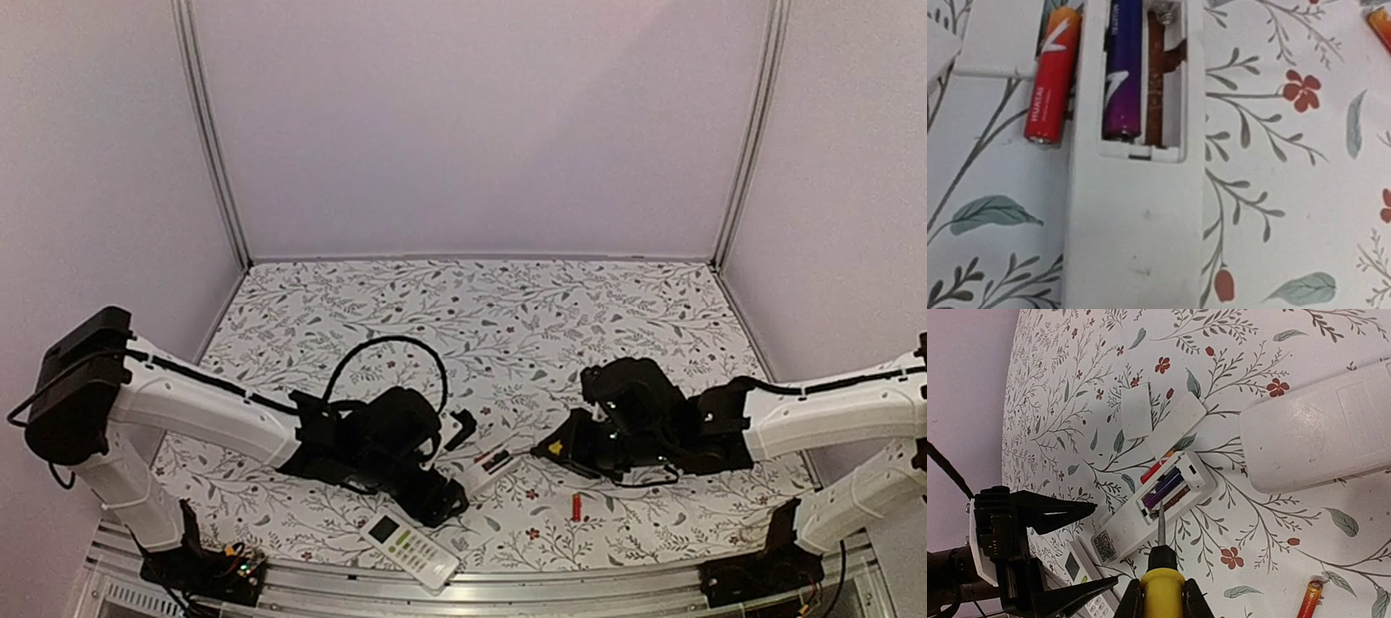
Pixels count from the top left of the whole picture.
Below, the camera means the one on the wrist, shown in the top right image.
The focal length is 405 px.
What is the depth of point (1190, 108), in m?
0.108
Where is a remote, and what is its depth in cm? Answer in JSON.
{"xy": [1130, 304], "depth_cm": 9.7}
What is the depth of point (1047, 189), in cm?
11.8
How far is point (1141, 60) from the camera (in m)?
0.108
